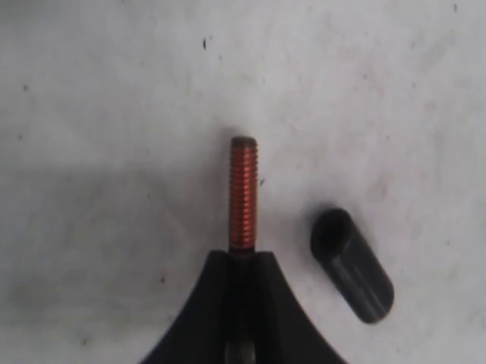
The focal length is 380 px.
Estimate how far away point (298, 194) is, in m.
0.134
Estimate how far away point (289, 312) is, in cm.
9.0
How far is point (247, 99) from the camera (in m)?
0.116
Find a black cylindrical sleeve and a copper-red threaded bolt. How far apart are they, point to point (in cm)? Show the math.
Black cylindrical sleeve: at (353, 265), depth ≈ 12.9 cm
Copper-red threaded bolt: at (243, 190), depth ≈ 11.3 cm
Gap across the image ≈ 4.6 cm
Depth gap = 12.9 - 11.3 = 1.6 cm
Total distance = √(gap across the image² + depth gap²) = √(4.6² + 1.6²) = 4.9 cm
